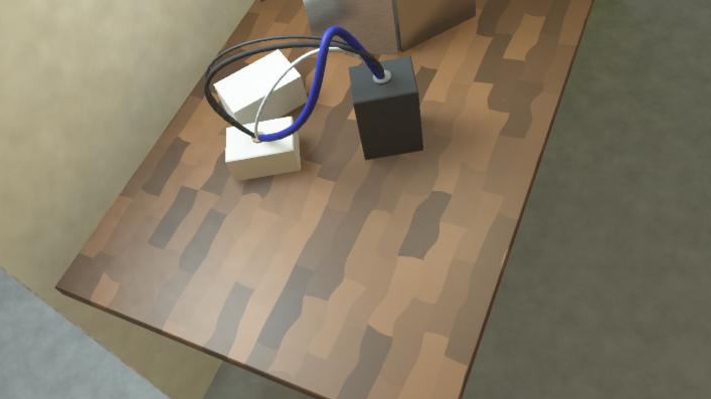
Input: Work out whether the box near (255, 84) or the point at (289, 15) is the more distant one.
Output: the point at (289, 15)
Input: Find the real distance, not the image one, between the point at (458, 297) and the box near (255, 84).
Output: 51.1 centimeters
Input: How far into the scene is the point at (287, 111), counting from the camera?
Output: 113.7 centimeters
